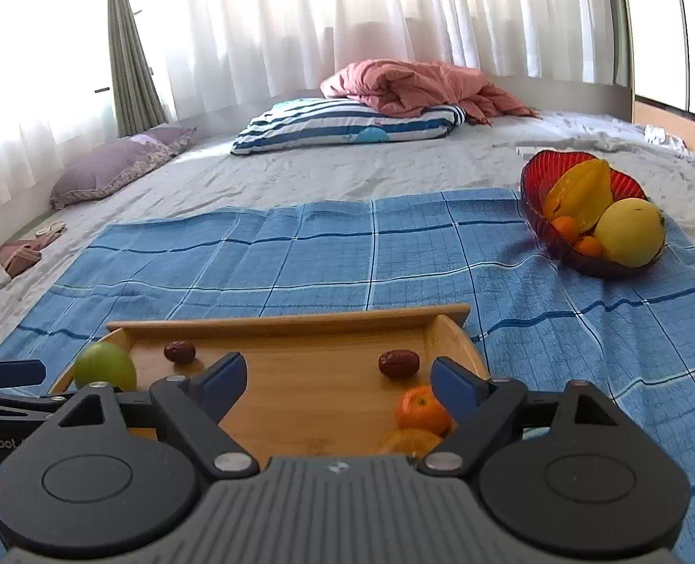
Prompt: which one is more distant the yellow pear near column 630, row 231 or the starfruit near column 579, row 194
Response: The starfruit

Prompt: If I'm looking through this camera, how far away is the bamboo tray near column 315, row 389, in metres? No need to be exact.
Response: 0.28 m

Prompt: i need the depth for the blue checked cloth near column 296, row 262
Report lengths in metres. No need to be exact.
Response: 0.45 m

Prompt: whether the point at column 140, row 177 is farther from the viewer than the point at column 643, row 346
Response: Yes

Prompt: what is distance between the bamboo tray near column 315, row 389 and the green apple near column 104, row 367
Report lengths in metres. No need to be exact.
Response: 0.18 m

Prompt: what is distance between the blue checked cloth near column 296, row 262 and the yellow pear near column 630, row 231
Report lengths in metres. No need to be exact.
Response: 0.40 m

